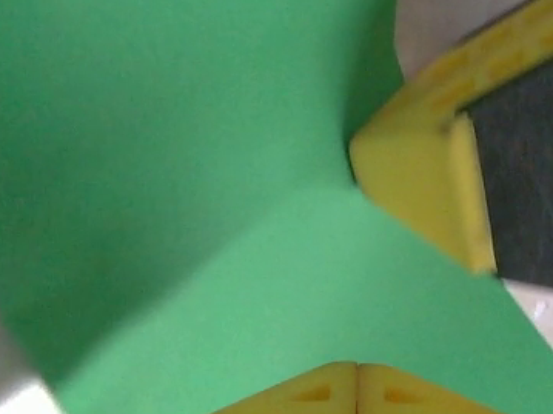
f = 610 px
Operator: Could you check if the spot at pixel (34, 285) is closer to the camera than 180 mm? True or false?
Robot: true
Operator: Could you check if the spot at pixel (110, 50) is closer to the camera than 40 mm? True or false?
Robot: false
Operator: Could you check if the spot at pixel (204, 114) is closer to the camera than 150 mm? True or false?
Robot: true
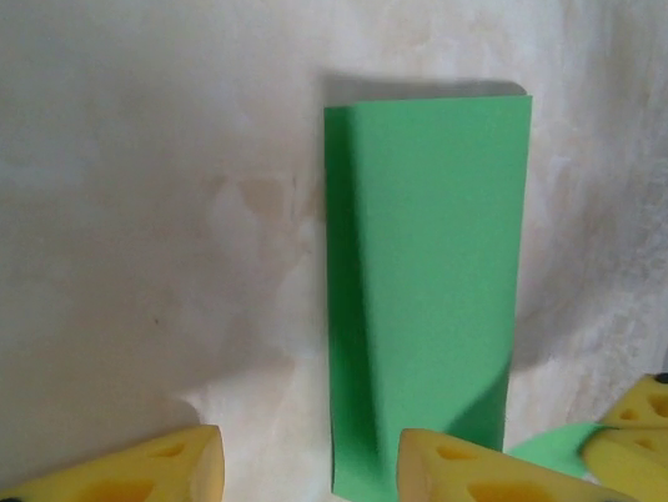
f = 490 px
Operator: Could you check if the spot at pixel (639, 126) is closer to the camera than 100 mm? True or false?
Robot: false
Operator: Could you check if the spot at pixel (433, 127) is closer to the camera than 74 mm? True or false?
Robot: false
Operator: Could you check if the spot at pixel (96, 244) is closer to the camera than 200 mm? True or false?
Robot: true
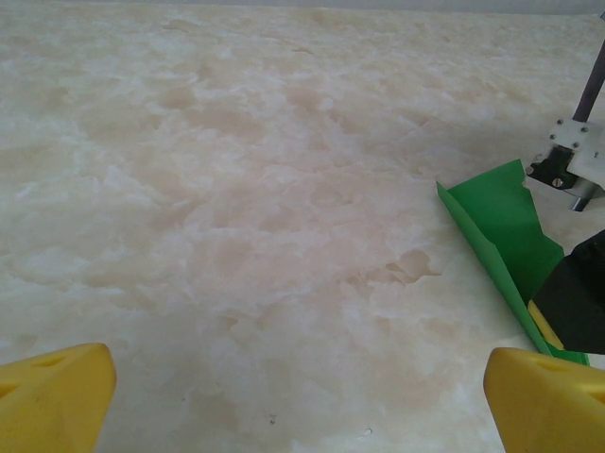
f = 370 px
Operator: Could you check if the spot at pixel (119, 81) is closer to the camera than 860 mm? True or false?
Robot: true
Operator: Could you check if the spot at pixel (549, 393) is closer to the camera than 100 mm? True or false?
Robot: true
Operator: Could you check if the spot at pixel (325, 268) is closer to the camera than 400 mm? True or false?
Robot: true
